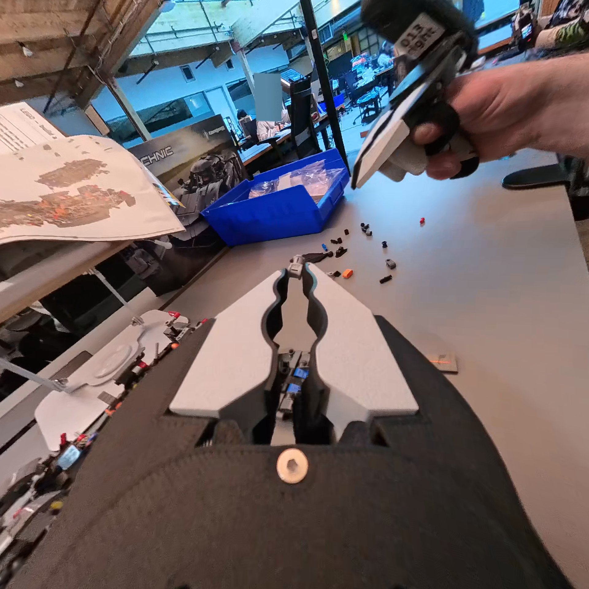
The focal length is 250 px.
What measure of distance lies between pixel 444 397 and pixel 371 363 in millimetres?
20

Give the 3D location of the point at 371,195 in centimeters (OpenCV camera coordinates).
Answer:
(17.1, -21.9, 54.6)

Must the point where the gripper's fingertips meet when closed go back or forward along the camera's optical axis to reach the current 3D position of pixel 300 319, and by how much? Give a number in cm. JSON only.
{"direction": "forward", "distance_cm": 17.2}

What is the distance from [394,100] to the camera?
27.0cm

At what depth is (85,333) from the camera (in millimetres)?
1052

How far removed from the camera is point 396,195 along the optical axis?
1.630 ft

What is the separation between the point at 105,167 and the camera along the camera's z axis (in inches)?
15.31

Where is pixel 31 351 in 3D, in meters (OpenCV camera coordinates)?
(-1.471, 0.320, 1.382)

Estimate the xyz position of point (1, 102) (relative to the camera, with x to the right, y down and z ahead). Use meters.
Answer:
(-5.768, -3.784, 4.857)

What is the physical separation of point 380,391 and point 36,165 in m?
0.527

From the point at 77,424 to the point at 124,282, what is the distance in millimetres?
1057

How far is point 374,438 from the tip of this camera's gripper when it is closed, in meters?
0.106

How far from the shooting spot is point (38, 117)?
1.289ft

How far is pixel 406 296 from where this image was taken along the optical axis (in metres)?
0.286

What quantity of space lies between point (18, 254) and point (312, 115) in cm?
347.2

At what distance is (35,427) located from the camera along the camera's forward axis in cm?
35.5

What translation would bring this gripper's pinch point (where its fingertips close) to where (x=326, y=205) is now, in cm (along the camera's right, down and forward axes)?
(6.2, -15.7, 33.0)

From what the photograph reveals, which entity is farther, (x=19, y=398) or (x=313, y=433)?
(x=19, y=398)

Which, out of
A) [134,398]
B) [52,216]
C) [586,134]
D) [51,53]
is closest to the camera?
[134,398]

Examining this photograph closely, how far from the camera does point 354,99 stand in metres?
4.991

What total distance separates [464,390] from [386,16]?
34.2 cm

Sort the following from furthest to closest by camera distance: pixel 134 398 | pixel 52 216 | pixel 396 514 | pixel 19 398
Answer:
pixel 19 398, pixel 52 216, pixel 134 398, pixel 396 514

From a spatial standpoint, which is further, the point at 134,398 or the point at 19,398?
the point at 19,398

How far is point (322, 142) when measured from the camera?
378.5 cm

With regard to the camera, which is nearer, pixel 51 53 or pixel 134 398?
pixel 134 398

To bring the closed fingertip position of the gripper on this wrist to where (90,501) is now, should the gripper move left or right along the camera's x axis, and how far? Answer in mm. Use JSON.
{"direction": "left", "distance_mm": 39}
